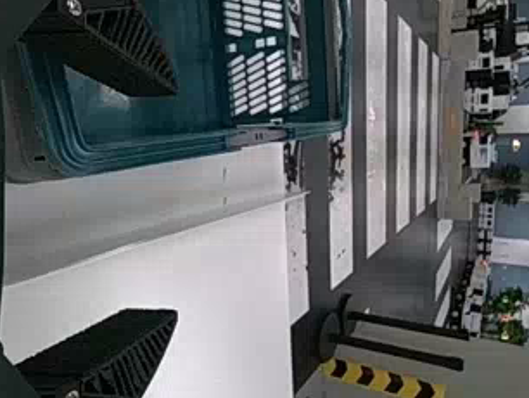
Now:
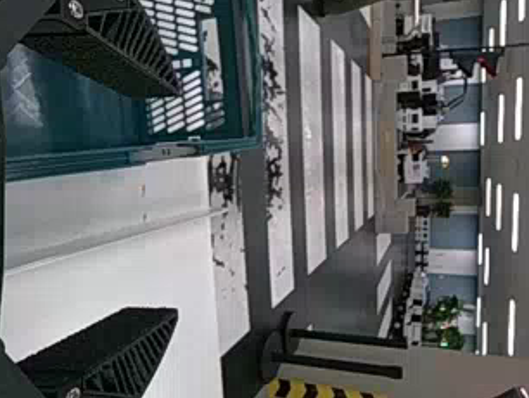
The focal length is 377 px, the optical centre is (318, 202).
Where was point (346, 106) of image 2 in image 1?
[412, 86]
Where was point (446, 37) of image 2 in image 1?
[525, 8]
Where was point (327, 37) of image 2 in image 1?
[394, 12]
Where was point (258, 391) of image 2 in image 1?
[315, 370]
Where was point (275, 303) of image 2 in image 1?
[334, 285]
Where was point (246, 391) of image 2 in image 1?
[304, 369]
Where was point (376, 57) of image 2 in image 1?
[444, 34]
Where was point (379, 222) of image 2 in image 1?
[441, 208]
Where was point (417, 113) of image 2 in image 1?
[487, 93]
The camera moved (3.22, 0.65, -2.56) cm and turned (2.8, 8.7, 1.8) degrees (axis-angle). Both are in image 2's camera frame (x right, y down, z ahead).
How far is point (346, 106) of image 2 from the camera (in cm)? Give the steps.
In image 1: (412, 86)
Lens distortion: small
With the camera's turn undone = (412, 86) rotated by (-2.8, -8.7, -1.8) degrees = (349, 107)
Parallax in x = 349 - 346 = 3 px, too small to triangulate
Depth by eye ≈ 458.2 cm
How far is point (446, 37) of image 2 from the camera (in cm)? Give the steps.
In image 1: (525, 8)
Lens distortion: small
With the camera's turn undone = (525, 8) rotated by (-2.8, -8.7, -1.8) degrees = (447, 37)
Parallax in x = 447 - 446 = 1 px, too small to triangulate
Depth by eye ≈ 1306.2 cm
